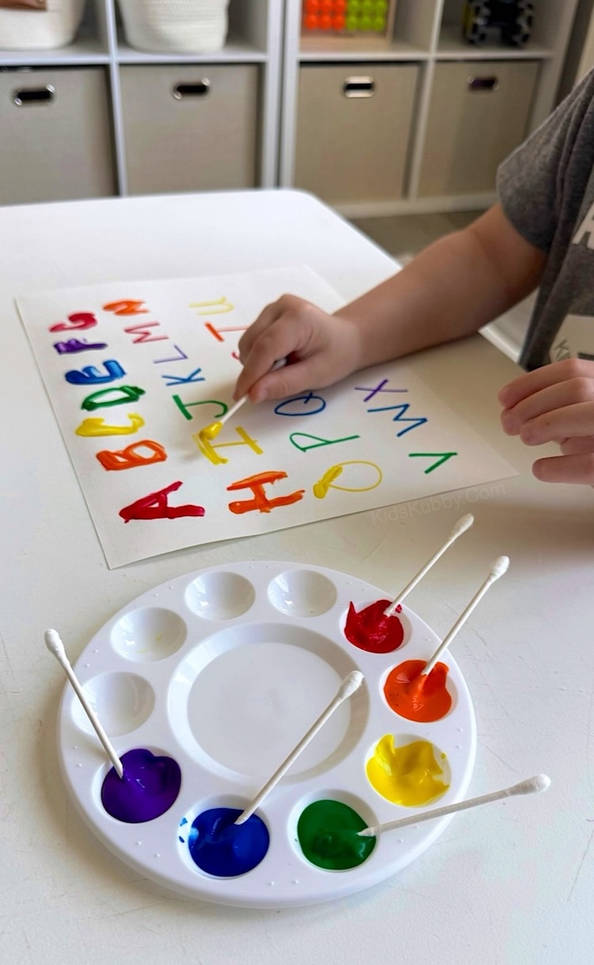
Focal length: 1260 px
Q: What would you say the width of the white paint palette is?
A: 0.170 m
Q: Figure out the length of the cotton swab at (462, 805).
A: 0.075 m
Q: Which sits closer to the camera, the cotton swab in purple paint at (81, 696) or the sheet of white paper, in this frame?
A: the cotton swab in purple paint
